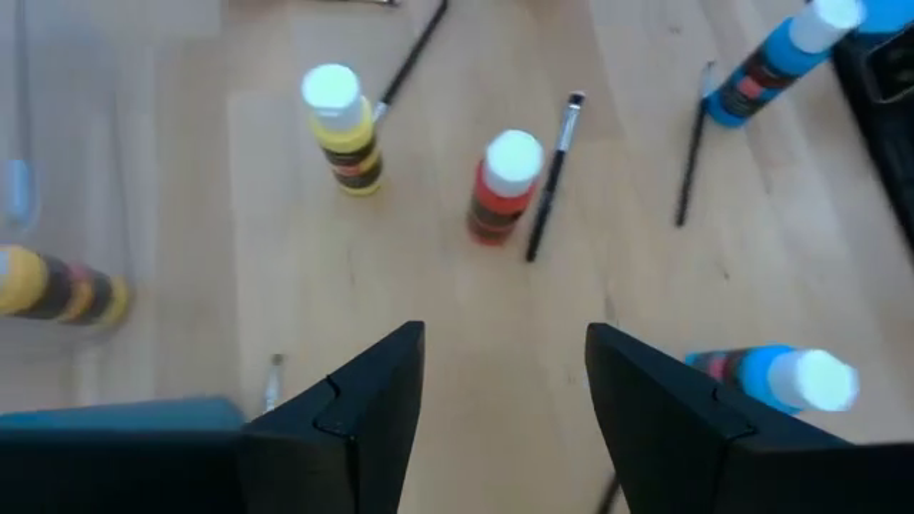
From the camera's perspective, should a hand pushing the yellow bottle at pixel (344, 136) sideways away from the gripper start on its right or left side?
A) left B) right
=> B
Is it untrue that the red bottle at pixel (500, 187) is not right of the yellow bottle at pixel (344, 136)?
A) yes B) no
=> A
